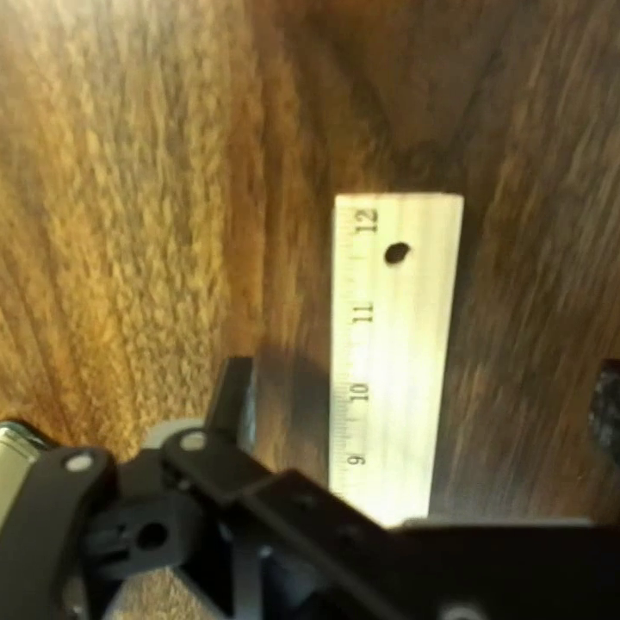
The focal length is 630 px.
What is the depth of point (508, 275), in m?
0.168
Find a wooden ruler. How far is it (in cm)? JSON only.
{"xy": [395, 233], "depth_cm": 15.7}
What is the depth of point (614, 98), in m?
0.148
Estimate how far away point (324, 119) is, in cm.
14.7
